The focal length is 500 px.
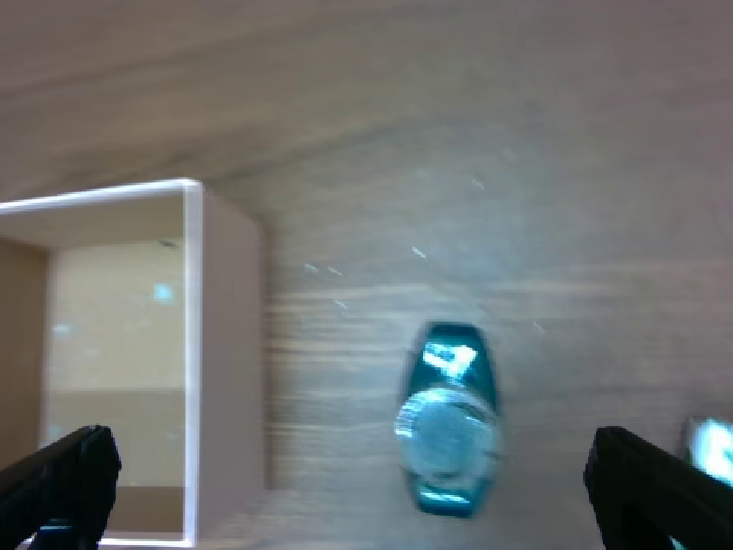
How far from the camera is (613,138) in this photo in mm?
324

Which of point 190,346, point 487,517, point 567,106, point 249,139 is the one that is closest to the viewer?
point 190,346

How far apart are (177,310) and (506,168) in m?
0.252

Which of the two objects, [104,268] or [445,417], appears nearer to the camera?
[445,417]

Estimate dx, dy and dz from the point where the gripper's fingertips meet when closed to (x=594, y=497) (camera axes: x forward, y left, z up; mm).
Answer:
(0, -47, -7)

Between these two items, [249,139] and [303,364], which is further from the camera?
[249,139]

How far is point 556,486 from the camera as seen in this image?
0.298m

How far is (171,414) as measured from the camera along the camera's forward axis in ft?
1.136

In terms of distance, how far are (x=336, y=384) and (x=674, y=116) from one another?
0.905ft

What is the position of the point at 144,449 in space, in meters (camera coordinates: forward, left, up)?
(0.346, 0.159, -0.125)

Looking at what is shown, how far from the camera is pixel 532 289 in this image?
1.044 feet

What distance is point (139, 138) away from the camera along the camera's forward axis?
392 mm

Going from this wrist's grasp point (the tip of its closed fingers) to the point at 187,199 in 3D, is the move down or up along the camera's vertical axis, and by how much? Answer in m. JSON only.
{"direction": "up", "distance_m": 0.075}

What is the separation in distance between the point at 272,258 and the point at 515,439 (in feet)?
0.653

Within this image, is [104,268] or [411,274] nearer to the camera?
[411,274]

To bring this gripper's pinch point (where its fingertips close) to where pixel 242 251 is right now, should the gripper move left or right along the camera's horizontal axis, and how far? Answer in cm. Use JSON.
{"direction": "left", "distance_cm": 7.5}

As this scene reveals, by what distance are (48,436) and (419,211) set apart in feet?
1.061

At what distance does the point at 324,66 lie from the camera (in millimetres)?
371

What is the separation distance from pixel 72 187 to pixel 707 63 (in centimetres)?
46.9

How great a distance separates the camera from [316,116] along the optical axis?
36.6cm

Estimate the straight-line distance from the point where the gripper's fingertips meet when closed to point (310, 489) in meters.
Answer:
0.254

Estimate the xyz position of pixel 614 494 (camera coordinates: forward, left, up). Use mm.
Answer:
(87, -43, -38)

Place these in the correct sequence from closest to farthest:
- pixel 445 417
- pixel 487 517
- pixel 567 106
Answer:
pixel 445 417 → pixel 487 517 → pixel 567 106

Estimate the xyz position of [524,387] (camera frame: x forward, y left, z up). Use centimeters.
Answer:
(31.0, -9.7, -6.9)

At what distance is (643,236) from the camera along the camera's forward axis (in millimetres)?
311

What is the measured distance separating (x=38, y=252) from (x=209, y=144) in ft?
0.519

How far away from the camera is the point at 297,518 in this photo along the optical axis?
322 mm
